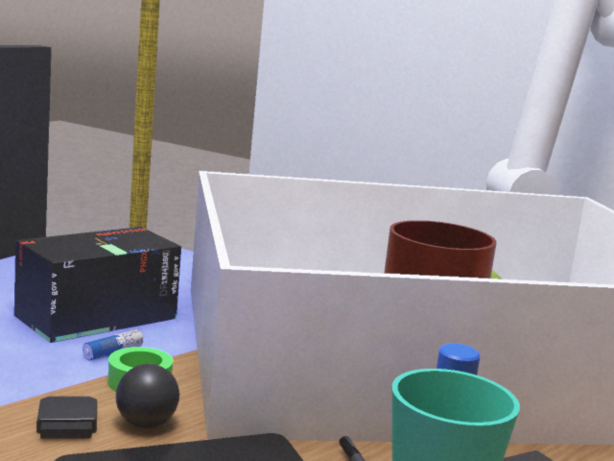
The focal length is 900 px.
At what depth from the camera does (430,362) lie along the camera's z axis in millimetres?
614

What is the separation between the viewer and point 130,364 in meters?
0.684

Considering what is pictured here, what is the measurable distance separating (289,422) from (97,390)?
0.149m

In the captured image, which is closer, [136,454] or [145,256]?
[136,454]

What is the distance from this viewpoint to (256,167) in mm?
1340

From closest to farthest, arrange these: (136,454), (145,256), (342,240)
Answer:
(136,454)
(145,256)
(342,240)

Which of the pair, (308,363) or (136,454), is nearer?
(136,454)

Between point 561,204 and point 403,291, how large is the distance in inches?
15.13

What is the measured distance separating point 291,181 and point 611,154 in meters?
0.451

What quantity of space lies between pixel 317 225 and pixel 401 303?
0.295 metres

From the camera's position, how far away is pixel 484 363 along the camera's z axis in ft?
2.037

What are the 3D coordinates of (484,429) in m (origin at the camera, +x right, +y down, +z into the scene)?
(0.093, 0.104, 0.471)

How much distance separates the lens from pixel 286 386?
0.602m

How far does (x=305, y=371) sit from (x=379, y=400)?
57mm

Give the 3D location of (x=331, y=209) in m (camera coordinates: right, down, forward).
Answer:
(0.024, -0.020, 0.882)

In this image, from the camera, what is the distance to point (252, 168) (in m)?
1.344

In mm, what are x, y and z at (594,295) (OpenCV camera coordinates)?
(198, 45, 620)

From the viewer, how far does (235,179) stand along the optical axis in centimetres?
85.8

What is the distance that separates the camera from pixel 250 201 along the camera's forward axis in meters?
0.866

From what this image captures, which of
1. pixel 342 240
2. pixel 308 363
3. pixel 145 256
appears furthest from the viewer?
pixel 342 240

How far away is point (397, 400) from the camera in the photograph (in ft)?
1.609

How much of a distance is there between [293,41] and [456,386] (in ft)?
2.724
